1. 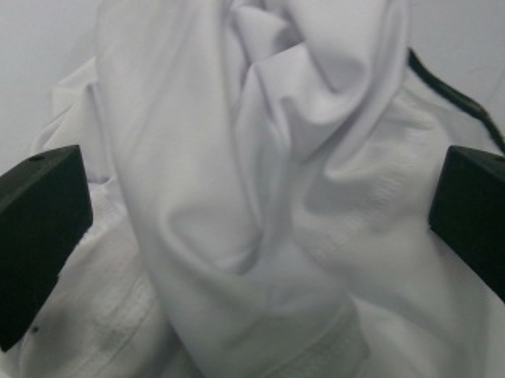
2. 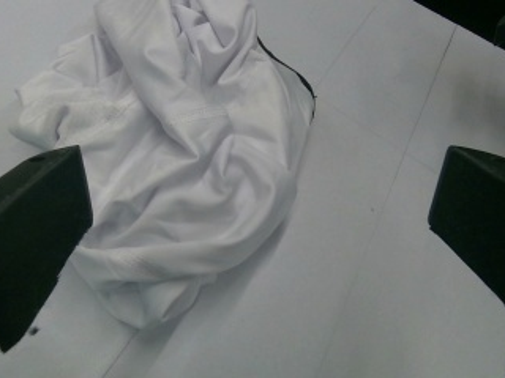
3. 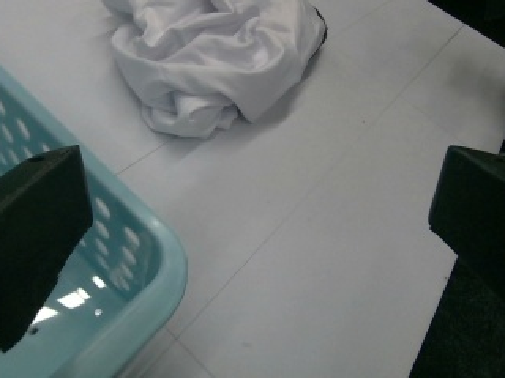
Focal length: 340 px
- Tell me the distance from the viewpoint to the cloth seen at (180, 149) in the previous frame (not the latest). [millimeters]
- 161 millimeters
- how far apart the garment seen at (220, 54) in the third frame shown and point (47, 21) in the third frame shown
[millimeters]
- 148 millimeters
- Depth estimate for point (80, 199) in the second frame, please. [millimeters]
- 81 millimeters
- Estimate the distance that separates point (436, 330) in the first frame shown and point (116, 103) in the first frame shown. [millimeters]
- 106 millimeters
